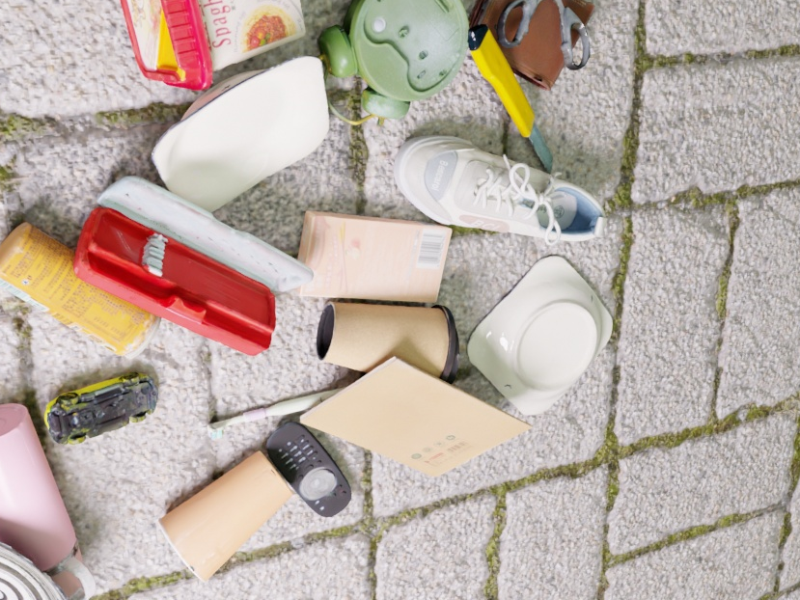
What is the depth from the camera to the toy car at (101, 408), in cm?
83.6
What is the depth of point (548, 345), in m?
1.01
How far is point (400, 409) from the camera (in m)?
0.94
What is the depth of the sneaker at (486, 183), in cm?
90.9
